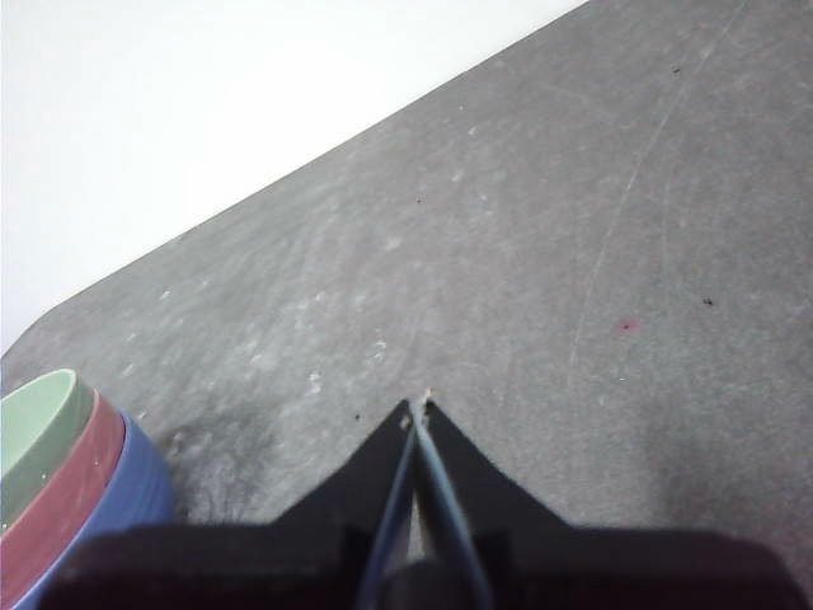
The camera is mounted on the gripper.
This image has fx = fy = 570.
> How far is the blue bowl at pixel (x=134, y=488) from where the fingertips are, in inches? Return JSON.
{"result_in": 8.7}
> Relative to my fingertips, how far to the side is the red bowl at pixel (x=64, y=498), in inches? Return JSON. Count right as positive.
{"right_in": -6.2}
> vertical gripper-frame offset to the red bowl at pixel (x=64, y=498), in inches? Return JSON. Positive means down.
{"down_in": 4.0}
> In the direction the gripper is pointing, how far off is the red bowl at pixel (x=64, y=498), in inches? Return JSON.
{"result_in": 3.7}
